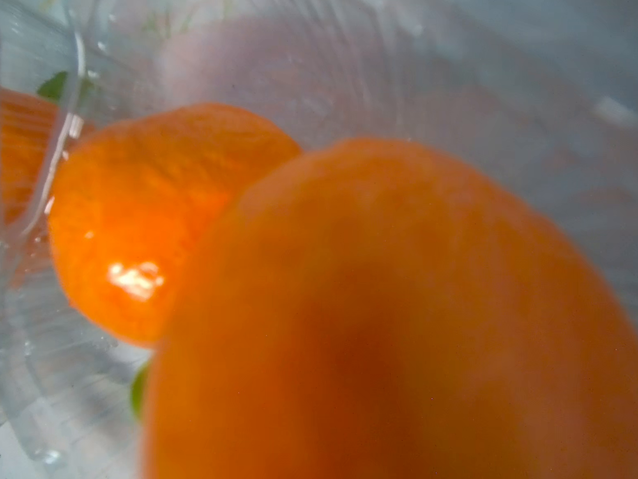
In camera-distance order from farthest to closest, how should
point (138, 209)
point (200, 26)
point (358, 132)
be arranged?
point (200, 26) → point (358, 132) → point (138, 209)

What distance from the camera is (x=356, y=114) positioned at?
90 mm

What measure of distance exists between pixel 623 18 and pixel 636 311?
6.3 centimetres

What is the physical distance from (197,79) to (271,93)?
0.037 metres

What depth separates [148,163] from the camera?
6.3 cm

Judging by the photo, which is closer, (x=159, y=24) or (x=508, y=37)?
(x=508, y=37)

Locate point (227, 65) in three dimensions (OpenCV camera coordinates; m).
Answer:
(-0.036, -0.063, 0.108)

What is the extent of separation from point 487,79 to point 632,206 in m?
0.044

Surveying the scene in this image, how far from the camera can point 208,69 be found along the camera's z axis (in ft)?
0.365

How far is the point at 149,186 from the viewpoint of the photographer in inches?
2.38

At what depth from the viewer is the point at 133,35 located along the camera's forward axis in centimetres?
12.5

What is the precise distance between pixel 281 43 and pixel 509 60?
0.070 meters

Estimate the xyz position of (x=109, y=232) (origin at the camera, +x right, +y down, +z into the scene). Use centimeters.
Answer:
(-4.6, -0.1, 6.0)

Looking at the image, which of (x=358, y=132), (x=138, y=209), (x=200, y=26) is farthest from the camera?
(x=200, y=26)

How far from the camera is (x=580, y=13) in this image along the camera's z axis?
7.0 centimetres

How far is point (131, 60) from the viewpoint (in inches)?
4.95

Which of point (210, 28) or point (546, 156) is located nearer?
point (546, 156)

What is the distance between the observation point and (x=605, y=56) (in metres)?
0.068

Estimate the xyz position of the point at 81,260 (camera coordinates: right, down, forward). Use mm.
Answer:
(-54, 4, 61)

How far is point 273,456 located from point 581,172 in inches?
3.57

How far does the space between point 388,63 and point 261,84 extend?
1.79 inches

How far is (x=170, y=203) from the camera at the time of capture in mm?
60
